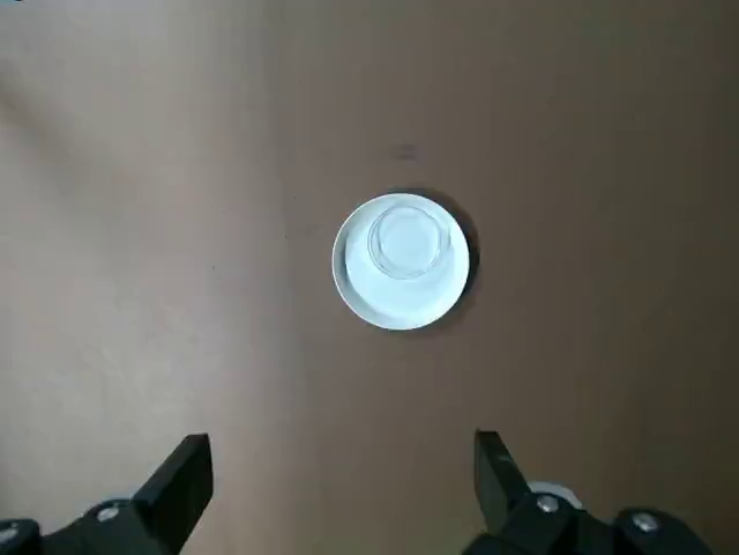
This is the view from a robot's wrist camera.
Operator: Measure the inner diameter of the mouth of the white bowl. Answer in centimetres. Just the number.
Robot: 17.4
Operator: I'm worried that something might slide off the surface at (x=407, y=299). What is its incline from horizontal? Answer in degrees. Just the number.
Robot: 1
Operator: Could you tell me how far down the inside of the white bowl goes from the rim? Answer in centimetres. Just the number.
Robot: 1.4
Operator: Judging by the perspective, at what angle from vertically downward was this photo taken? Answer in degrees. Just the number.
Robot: 8
